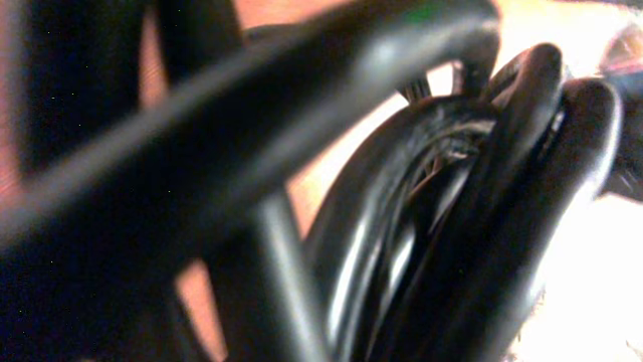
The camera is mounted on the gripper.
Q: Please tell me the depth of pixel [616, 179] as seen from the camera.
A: 26.2 cm
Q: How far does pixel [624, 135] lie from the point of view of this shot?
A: 25.4 cm
